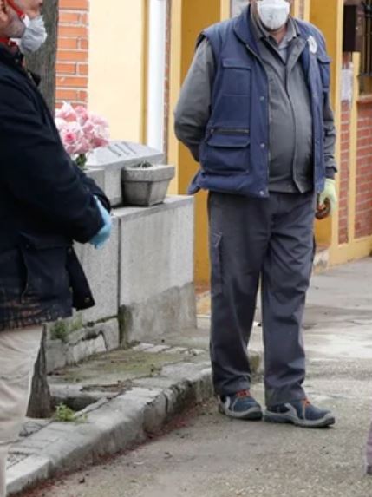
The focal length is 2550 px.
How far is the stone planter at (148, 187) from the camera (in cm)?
1340.1
